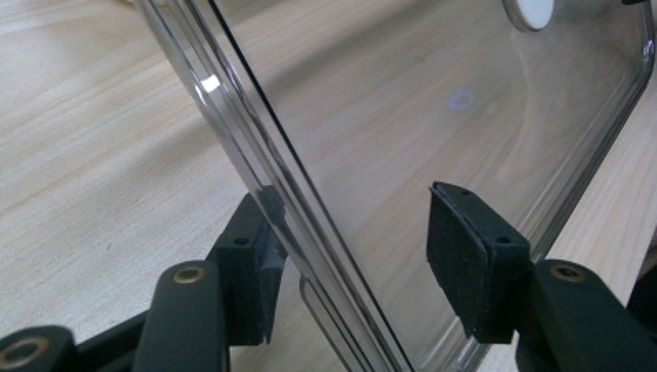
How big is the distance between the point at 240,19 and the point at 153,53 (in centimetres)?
4.8

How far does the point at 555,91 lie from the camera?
0.727ft

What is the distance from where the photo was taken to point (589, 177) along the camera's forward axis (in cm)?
19.5

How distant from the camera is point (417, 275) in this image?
143 millimetres

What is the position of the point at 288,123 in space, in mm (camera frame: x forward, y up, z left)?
(160, 28, 18)

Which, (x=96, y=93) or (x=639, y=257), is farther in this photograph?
(x=639, y=257)

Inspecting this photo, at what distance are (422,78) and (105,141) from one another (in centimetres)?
15.5

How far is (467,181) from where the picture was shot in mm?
172

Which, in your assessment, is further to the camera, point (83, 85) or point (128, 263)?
point (83, 85)

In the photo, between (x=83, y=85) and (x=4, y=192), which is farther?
(x=83, y=85)

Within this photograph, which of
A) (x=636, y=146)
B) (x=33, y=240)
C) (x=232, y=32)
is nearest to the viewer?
(x=33, y=240)

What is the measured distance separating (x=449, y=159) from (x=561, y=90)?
11.1 cm

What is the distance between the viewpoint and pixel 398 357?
0.389 ft

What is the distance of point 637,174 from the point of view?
0.21m

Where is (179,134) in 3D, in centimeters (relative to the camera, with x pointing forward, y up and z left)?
(14.3, 2.1, 6.0)

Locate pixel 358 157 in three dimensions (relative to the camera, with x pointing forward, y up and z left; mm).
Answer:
(161, 13, -13)

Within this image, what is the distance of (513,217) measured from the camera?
169 mm

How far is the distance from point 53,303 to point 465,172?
0.17 m

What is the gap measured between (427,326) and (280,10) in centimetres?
16.9

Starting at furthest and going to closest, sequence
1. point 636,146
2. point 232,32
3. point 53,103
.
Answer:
point 636,146
point 232,32
point 53,103

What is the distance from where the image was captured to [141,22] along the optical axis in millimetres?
164

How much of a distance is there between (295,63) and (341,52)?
1.10 inches

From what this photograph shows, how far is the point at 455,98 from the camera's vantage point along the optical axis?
7.69 inches
